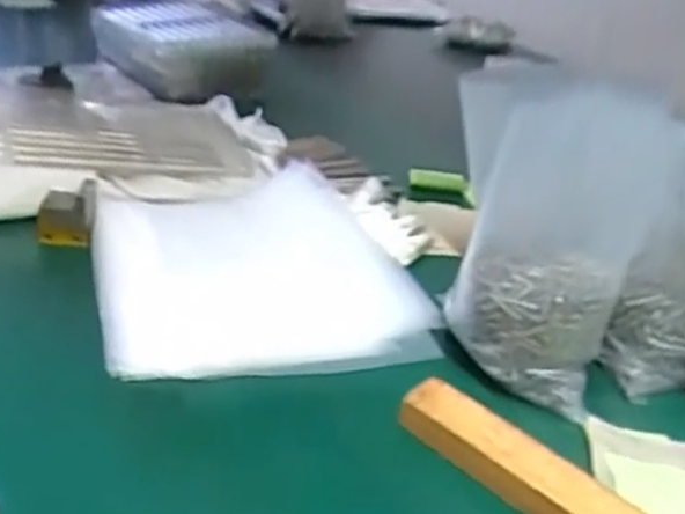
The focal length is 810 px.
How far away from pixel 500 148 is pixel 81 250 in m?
0.366

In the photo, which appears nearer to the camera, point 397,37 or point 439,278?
point 439,278

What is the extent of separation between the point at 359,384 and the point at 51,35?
34.92 inches

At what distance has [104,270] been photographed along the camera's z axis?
31.36 inches

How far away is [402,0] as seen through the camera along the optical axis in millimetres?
1311

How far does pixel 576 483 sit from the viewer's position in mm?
489

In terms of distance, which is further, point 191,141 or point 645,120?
point 191,141

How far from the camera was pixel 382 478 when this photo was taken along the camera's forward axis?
58.6 cm

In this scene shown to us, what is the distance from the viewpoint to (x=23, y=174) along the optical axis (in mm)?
723

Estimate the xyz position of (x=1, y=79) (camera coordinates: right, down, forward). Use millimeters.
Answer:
(-353, -184, 840)

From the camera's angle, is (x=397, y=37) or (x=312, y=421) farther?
(x=397, y=37)

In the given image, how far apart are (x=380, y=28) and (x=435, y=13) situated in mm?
119

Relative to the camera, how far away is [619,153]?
57.2 cm

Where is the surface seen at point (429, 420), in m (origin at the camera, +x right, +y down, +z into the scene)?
(0.058, 0.108, 0.533)

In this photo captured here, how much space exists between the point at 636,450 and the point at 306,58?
77.6 cm

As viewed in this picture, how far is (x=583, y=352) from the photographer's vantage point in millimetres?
581

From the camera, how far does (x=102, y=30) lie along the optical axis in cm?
103.0

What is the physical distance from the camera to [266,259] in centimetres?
81.8

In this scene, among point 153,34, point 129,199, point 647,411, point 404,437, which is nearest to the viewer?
point 404,437

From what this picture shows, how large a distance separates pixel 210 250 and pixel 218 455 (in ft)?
0.854

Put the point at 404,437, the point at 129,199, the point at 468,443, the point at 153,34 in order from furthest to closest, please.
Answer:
the point at 153,34
the point at 129,199
the point at 404,437
the point at 468,443

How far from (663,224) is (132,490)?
0.463 meters

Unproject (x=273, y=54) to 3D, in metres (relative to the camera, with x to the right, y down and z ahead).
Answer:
(-0.087, -0.256, 1.025)
